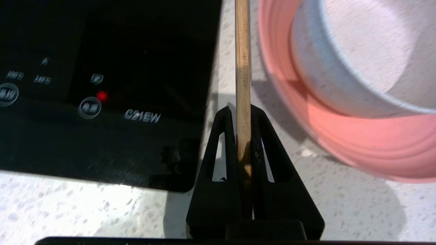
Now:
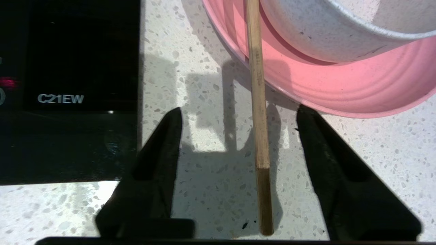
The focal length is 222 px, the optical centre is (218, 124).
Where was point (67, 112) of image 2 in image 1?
[146, 127]
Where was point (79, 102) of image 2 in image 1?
[156, 121]
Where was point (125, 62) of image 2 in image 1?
[197, 90]
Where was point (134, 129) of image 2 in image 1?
[198, 148]
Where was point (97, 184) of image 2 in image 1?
[161, 191]
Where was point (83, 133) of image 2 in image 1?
[157, 146]
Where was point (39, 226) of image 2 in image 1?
[111, 220]
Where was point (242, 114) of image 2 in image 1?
[291, 147]
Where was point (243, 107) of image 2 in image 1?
[292, 140]
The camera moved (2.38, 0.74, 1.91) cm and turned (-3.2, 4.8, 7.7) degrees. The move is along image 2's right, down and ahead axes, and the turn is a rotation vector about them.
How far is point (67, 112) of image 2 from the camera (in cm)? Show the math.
Same point in image 1: (146, 127)
Lens distortion: small
Corrected for the turn = (146, 127) rotated by (3.2, -4.8, -7.7) degrees = (125, 126)
Shift in x = 125 - 67 = 58 px
Pixels from centre = 125 - 218 = -93 px
Depth = (focal length * move right - pixels from centre * move ahead) / shift = (222 * 2.38 - (-93) * 1.91) / 58 = (528.36 - (-177.63)) / 58 = 705.99 / 58 = 12.2 cm
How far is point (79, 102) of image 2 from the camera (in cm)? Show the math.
Same point in image 1: (156, 121)
Lens distortion: small
Corrected for the turn = (156, 121) rotated by (3.2, -4.8, -7.7) degrees = (135, 118)
Shift in x = 135 - 79 = 56 px
Pixels from centre = 135 - 218 = -83 px
Depth = (focal length * move right - pixels from centre * move ahead) / shift = (222 * 2.38 - (-83) * 1.91) / 56 = (528.36 - (-158.53)) / 56 = 686.89 / 56 = 12.3 cm
